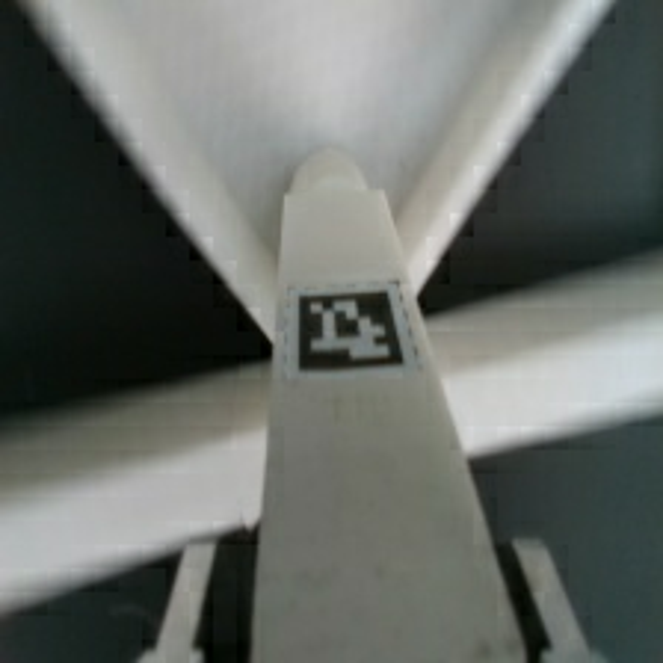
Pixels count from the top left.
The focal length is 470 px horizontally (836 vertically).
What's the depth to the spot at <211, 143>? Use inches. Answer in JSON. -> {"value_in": 6.6}
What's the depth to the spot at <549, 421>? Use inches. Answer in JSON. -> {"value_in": 7.0}
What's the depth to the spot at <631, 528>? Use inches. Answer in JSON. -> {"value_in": 9.1}
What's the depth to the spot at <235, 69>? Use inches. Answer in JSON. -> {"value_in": 6.4}
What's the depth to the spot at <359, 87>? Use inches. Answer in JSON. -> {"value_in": 6.6}
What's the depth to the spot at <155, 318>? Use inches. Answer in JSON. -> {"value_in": 7.1}
